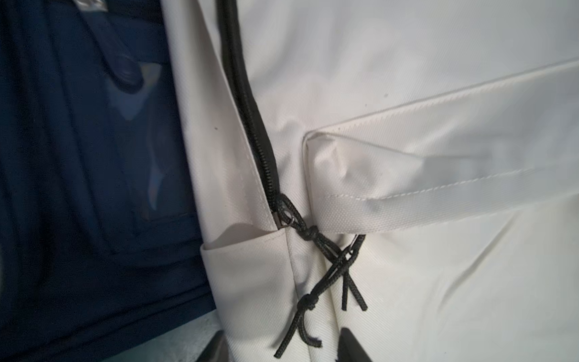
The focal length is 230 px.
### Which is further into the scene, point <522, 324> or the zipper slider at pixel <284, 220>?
Point <522, 324>

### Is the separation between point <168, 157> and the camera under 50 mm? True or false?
False

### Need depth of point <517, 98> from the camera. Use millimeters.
134 mm

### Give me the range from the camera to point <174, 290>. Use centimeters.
12.2 cm

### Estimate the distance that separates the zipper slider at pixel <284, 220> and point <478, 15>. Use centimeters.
14.7 cm

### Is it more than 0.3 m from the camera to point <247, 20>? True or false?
False

